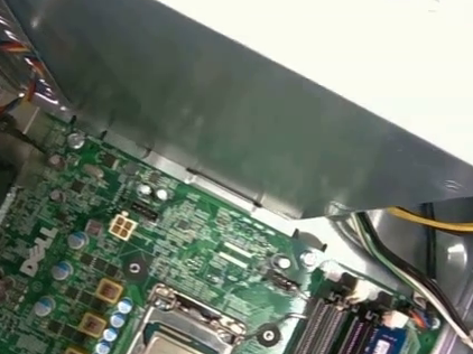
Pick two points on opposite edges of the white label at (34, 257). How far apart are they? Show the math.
Actual span ≈ 2.5 cm
Edge pixels: (26, 274), (49, 229)
Apparent span = √((49 - 26)² + (274 - 229)²) = 51 px
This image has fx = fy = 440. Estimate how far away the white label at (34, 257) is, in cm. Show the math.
Depth = focal length × actual span / apparent span = 440 × 2.5 / 51 = 21.6 cm
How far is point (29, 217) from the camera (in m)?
0.221
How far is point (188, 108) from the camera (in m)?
0.141
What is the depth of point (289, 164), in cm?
14.6
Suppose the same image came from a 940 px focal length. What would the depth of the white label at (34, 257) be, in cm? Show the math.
Depth = focal length × actual span / apparent span = 940 × 2.5 / 51 = 46.1 cm
